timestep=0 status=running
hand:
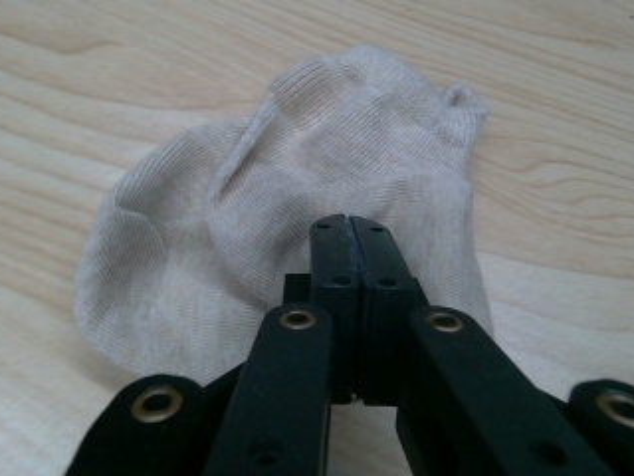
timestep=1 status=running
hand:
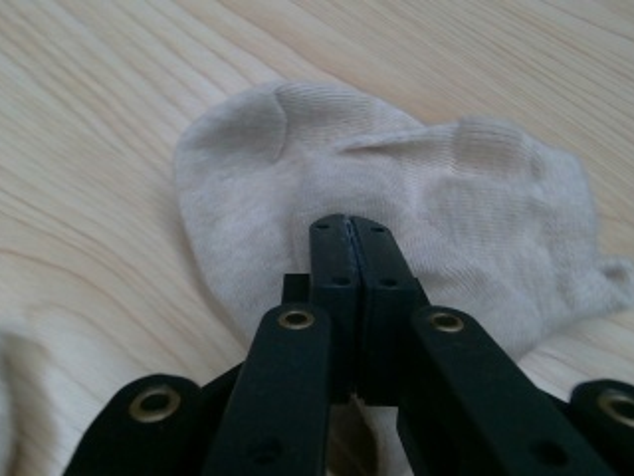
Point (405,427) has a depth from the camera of 73 millimetres.
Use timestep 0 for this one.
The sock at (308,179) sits 112 millimetres from the camera.
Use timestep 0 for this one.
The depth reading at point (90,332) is 91 millimetres.
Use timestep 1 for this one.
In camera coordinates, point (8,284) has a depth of 103 millimetres.
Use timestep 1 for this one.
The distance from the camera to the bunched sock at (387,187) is 106 millimetres.
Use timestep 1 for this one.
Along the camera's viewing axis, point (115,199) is 116 millimetres out.
